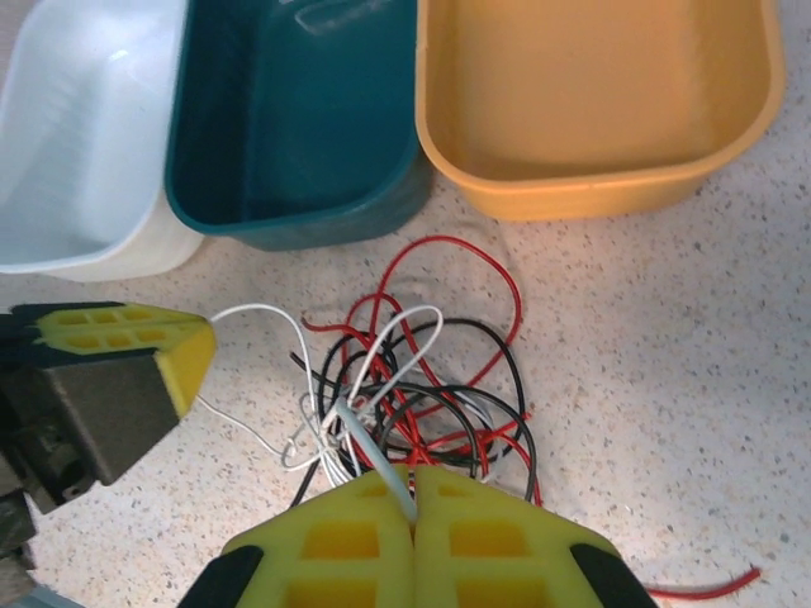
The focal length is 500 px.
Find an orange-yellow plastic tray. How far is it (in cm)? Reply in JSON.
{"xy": [564, 108], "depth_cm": 29.9}
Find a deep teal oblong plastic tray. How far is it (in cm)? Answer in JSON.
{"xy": [294, 155], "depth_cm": 35.4}
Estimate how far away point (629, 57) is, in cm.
29.5
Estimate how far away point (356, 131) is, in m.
0.34
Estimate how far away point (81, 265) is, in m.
0.31
